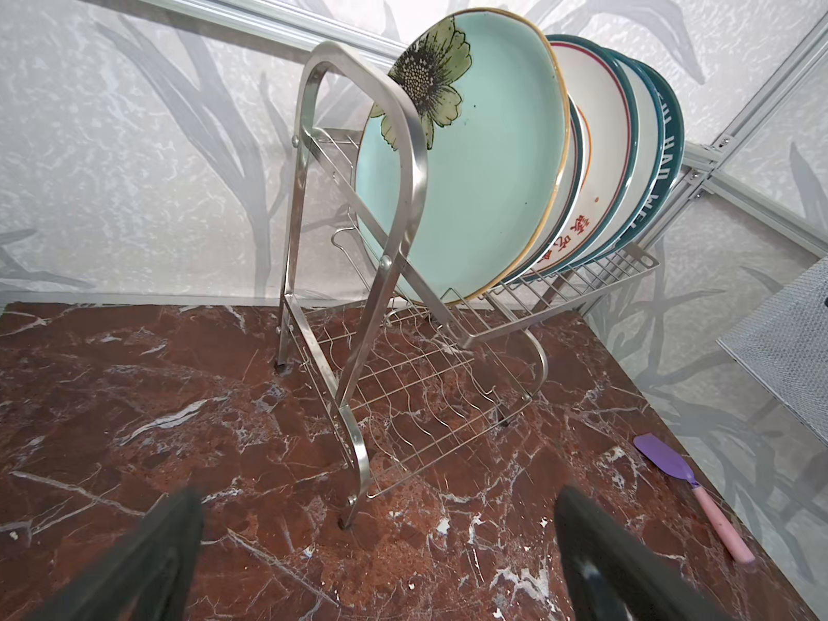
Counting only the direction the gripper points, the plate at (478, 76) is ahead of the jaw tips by 226 mm.
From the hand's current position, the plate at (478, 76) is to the right.
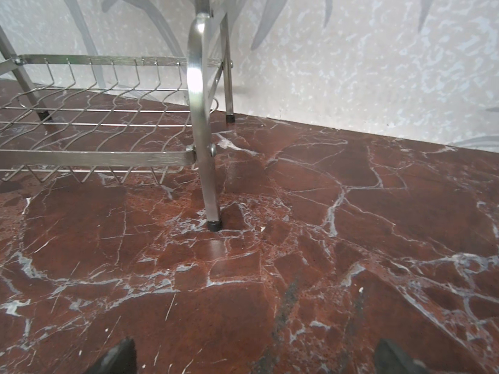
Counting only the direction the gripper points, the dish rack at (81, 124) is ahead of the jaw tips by 346 mm.
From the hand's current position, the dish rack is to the left.
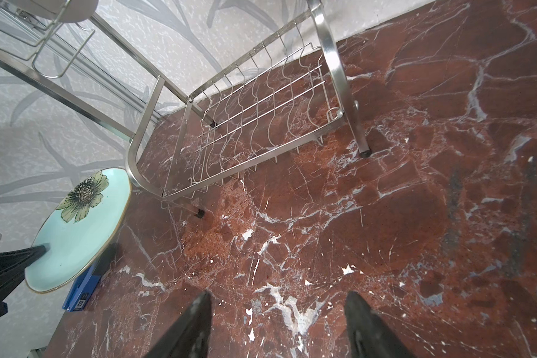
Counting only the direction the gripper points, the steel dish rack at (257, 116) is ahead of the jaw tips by 394 mm.
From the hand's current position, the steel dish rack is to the left.
